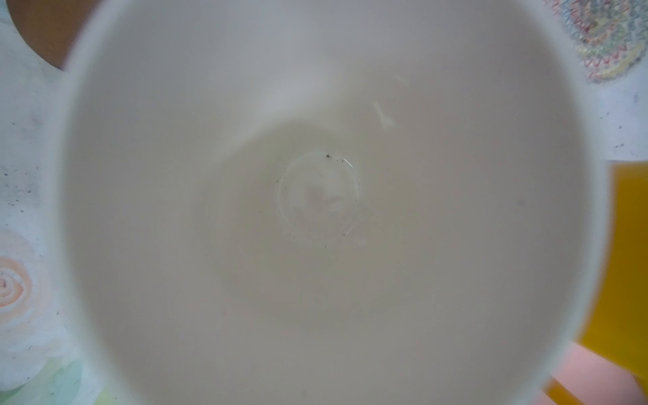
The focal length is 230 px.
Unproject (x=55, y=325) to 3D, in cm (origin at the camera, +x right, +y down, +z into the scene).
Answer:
(-17.3, 8.1, 15.1)

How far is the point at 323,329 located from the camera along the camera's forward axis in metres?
0.082

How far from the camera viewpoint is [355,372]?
3.55 inches

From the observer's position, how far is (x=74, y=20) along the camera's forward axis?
0.137 meters

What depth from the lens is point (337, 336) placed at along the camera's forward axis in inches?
4.10

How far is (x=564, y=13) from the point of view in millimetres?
166

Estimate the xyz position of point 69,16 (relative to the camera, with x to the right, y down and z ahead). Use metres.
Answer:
(-0.149, -0.101, 0.137)

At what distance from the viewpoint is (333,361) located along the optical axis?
68 millimetres

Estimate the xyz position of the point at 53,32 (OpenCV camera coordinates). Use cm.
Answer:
(-15.8, -9.1, 13.7)

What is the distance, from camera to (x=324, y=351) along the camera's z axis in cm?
7.2

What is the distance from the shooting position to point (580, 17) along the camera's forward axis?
166mm

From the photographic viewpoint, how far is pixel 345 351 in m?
0.098
